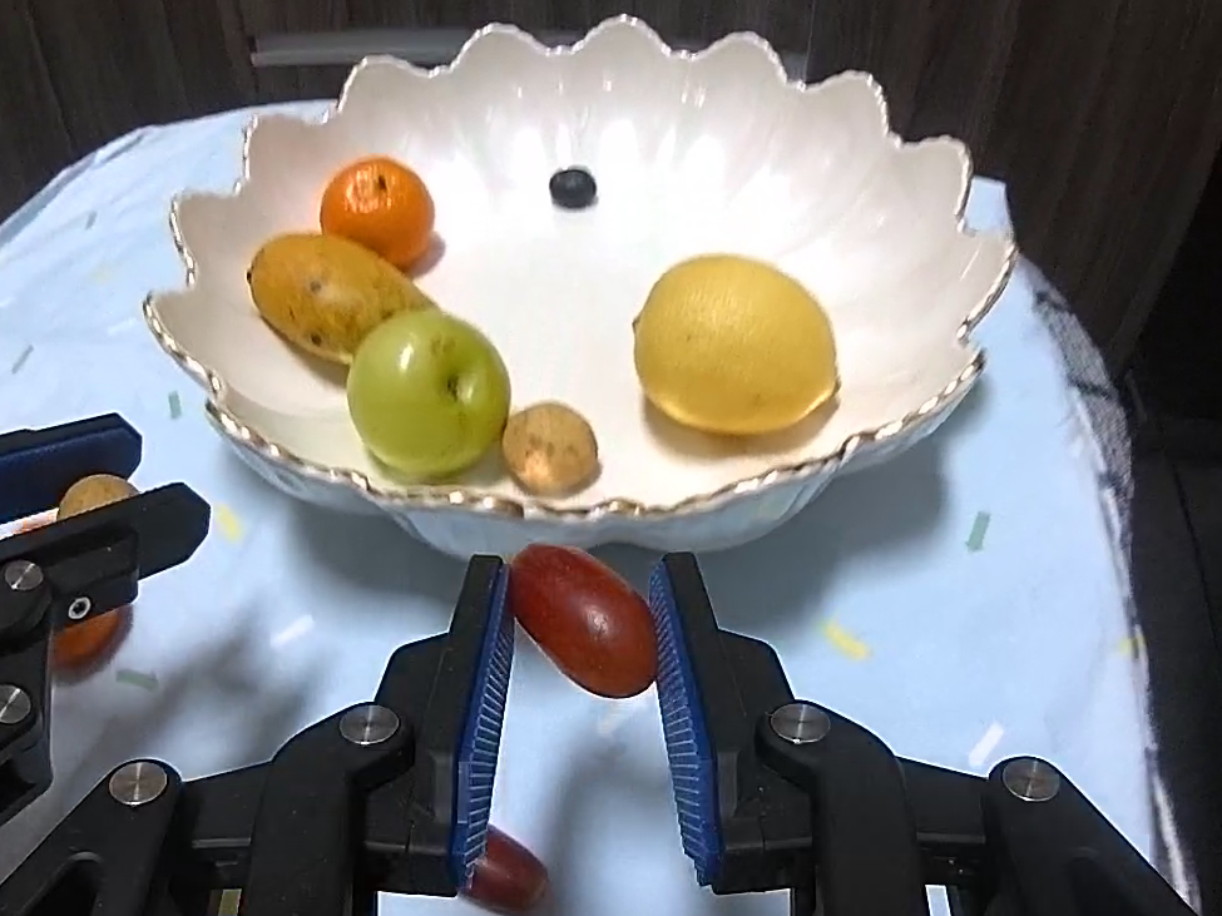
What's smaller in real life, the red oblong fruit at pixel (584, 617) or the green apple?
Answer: The red oblong fruit
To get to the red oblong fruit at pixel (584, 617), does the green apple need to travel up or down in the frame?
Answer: Down
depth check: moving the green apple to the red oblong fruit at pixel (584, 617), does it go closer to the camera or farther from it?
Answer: Closer
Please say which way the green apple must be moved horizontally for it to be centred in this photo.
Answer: Right
